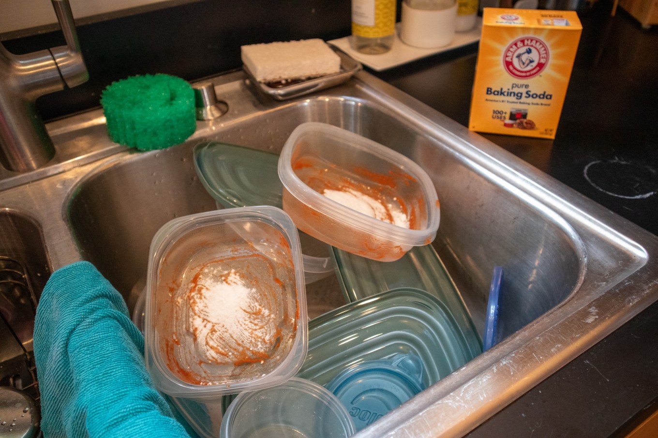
Which has the lower depth value, the orange cardboard box at (524, 71) or the teal microfiber cloth at (94, 363)? The teal microfiber cloth.
I'm trying to tell which is farther from the camera, the blue plastic lid at (378, 386) or the teal plastic lid at (407, 277). The teal plastic lid.
How much distance lies between the plastic food container at (224, 303) and the teal microfiber cloth at (94, 363), point to point? ~14.5 centimeters.
Where along the depth axis is the plastic food container at (224, 303), counting from the camera? ~58.3 centimeters.
